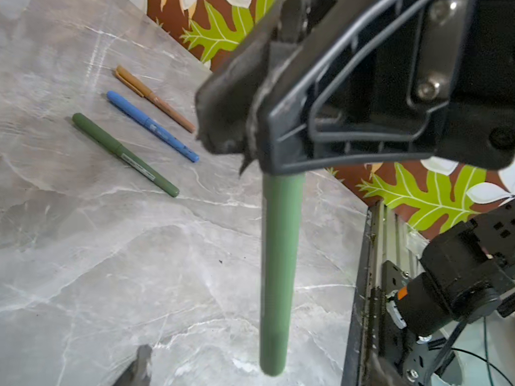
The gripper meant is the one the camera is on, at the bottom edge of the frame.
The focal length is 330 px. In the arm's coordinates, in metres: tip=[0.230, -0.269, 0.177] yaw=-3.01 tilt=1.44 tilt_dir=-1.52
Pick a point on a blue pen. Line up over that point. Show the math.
Blue pen: at (128, 109)
Spot straight below the gripper: below the picture
Offset right in the picture ≈ -0.101 m
Offset up in the picture ≈ 0.362 m
Picture right, in the arm's axes = (cos(yaw), sin(yaw)) = (cos(-3.01), sin(-3.01)) = (-0.991, -0.131)
Picture up, in the arm's axes = (-sin(yaw), cos(yaw)) = (0.131, -0.991)
Move = offset right × picture right + offset up × picture up = -0.101 × (-0.991, -0.131) + 0.362 × (0.131, -0.991) = (0.148, -0.346) m
Target = tip + move = (0.230, -0.269) + (0.148, -0.346) = (0.378, -0.615) m
Distance to move = √(0.148² + (-0.346)²) = 0.376 m
Lined up before the move (within 0.02 m)? 0.376 ≥ 0.02, so no
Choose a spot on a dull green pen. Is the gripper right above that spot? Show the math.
Dull green pen: at (82, 121)
Spot straight below the gripper: below the picture
Offset right in the picture ≈ -0.132 m
Offset up in the picture ≈ 0.294 m
Picture right, in the arm's axes = (cos(yaw), sin(yaw)) = (cos(-3.01), sin(-3.01)) = (-0.991, -0.131)
Picture up, in the arm's axes = (-sin(yaw), cos(yaw)) = (0.131, -0.991)
Move = offset right × picture right + offset up × picture up = -0.132 × (-0.991, -0.131) + 0.294 × (0.131, -0.991) = (0.169, -0.274) m
Target = tip + move = (0.230, -0.269) + (0.169, -0.274) = (0.399, -0.543) m
Distance to move = √(0.169² + (-0.274)²) = 0.322 m
Lined up (within 0.02 m)? 0.322 ≥ 0.02, so no
